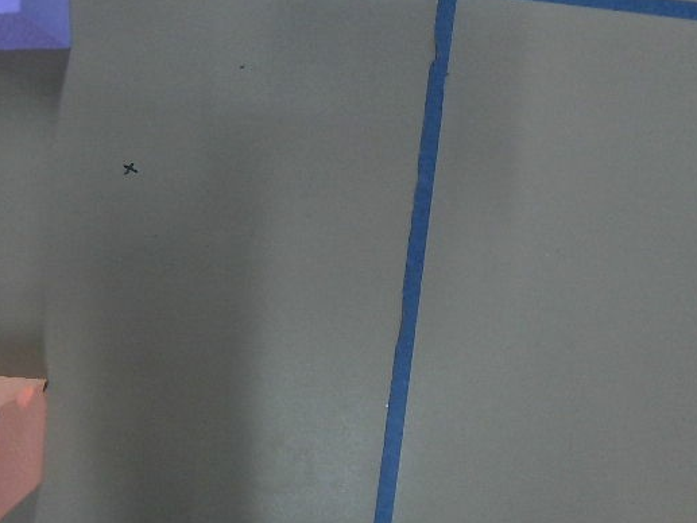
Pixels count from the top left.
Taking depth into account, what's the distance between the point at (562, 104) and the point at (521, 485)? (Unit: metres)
about 0.218m
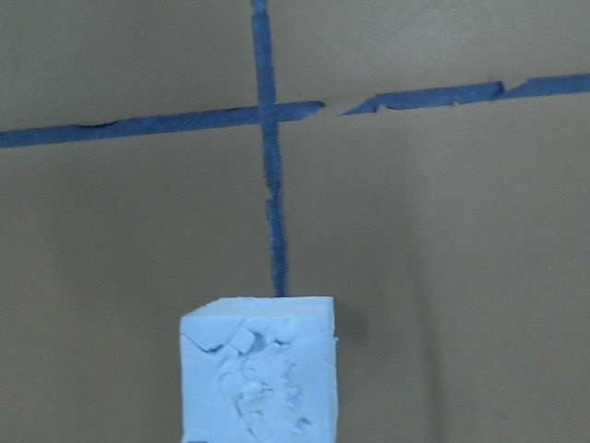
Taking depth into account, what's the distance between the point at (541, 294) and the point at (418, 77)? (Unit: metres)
about 0.131m
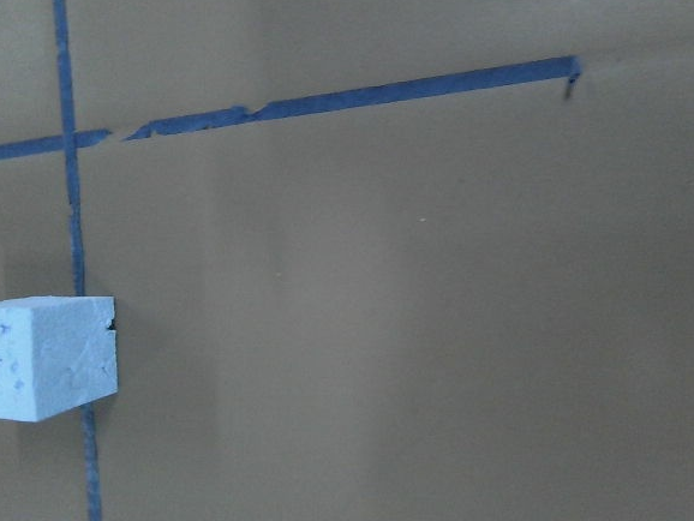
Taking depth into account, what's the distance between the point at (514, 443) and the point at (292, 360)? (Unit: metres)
about 0.128m
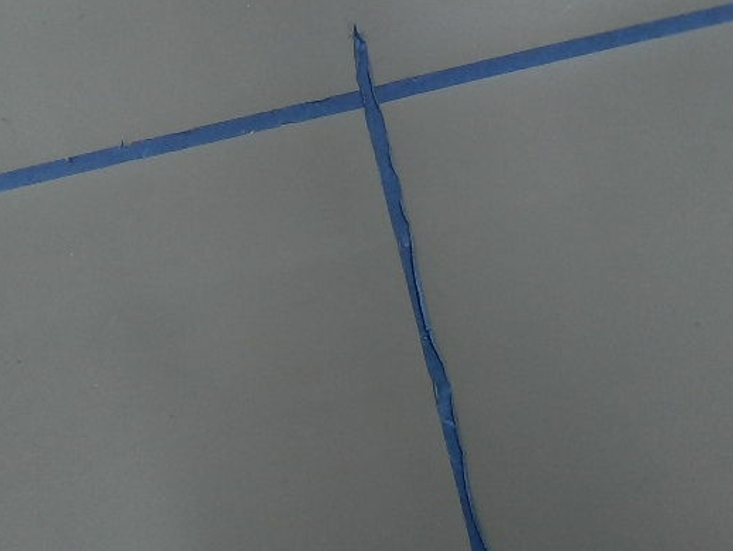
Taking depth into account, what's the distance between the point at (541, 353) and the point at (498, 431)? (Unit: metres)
about 0.047m
